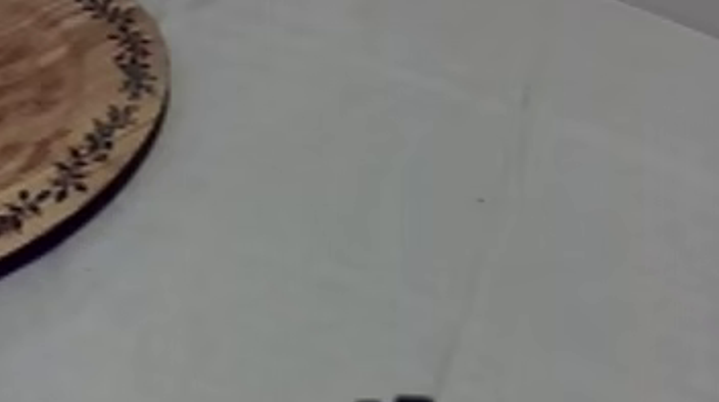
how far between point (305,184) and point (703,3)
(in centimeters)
39.2 cm
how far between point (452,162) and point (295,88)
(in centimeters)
9.8 cm
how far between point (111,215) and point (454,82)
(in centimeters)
22.3 cm
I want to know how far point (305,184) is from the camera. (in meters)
0.383 m
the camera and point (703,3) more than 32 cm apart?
yep
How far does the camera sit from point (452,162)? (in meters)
0.415 m
